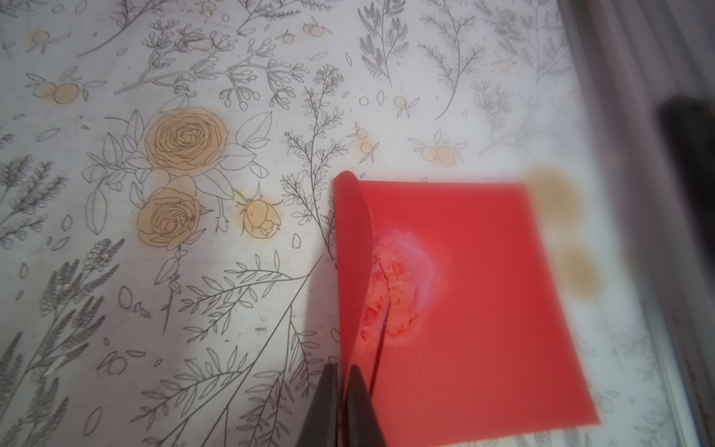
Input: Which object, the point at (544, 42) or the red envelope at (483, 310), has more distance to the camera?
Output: Farther: the point at (544, 42)
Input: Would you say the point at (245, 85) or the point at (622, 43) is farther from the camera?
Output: I think the point at (622, 43).
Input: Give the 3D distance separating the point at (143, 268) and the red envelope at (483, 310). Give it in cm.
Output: roughly 15 centimetres
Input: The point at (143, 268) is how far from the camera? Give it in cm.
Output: It's 11 centimetres away.
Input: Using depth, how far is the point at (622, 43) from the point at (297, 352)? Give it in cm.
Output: approx 32 centimetres
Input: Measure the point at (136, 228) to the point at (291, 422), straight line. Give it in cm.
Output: Best guess: 10 centimetres.
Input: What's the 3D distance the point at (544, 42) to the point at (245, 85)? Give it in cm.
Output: 23 centimetres
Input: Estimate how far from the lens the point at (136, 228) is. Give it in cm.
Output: Depth: 11 centimetres.
